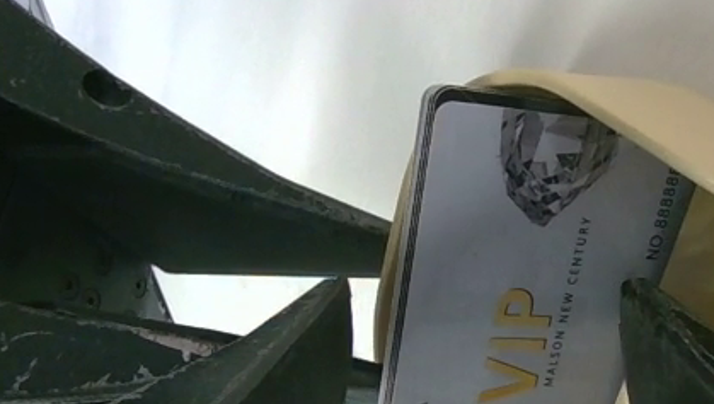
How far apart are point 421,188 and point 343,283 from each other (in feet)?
0.09

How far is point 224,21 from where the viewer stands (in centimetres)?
35.9

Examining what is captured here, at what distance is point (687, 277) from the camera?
13.8 cm

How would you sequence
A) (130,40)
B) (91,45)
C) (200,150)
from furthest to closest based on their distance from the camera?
(91,45), (130,40), (200,150)

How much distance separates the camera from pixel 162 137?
157mm

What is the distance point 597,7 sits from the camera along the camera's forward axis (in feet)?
0.53

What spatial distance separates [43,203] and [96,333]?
0.04 meters

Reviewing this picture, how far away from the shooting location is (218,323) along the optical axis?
15.84 inches

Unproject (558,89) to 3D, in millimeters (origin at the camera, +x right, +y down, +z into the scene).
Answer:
(33, -19, 119)

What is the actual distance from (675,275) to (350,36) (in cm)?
15.4

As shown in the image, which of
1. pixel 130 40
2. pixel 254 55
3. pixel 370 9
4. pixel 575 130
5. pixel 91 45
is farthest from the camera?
pixel 91 45

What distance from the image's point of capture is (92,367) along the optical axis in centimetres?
13.5

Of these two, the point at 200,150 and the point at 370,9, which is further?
the point at 370,9

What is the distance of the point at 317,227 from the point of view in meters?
0.17

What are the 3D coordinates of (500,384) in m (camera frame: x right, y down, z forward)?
(0.030, 0.038, 0.150)

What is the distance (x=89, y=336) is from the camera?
0.14m

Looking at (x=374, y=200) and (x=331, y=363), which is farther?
(x=374, y=200)

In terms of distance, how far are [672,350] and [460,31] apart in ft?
0.42

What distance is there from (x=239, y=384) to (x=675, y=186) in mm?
90

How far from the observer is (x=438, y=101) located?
12.4cm

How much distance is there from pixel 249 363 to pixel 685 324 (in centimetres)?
6.4

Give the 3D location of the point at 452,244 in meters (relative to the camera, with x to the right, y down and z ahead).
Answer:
(0.018, 0.008, 0.135)

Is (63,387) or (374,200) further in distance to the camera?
(374,200)
